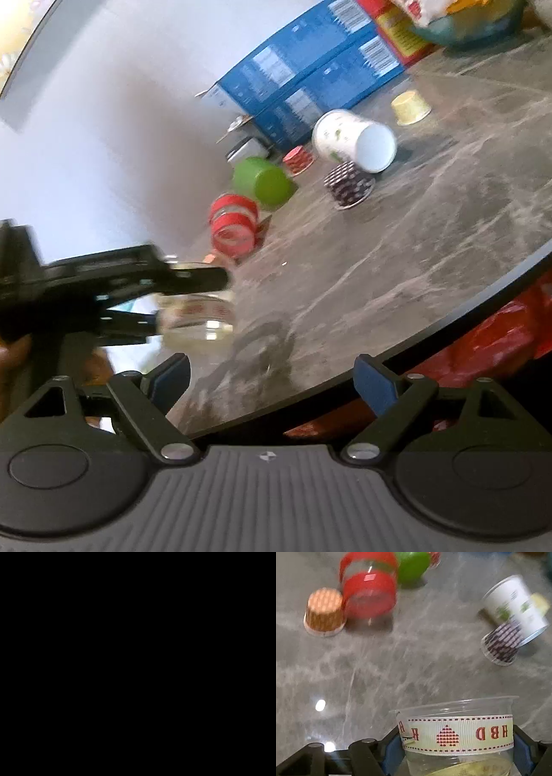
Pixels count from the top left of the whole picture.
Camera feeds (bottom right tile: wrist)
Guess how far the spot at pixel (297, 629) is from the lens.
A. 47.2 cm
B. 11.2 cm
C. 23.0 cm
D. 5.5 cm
C.
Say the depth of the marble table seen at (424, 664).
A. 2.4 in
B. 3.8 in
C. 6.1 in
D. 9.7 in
D.
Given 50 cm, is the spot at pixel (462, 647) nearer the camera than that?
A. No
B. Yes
B.
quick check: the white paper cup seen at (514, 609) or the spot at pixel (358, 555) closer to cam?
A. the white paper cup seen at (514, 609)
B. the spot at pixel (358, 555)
B.
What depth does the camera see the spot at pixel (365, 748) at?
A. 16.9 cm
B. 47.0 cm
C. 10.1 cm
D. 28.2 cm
C.
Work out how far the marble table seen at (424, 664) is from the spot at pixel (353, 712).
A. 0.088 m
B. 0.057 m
A.
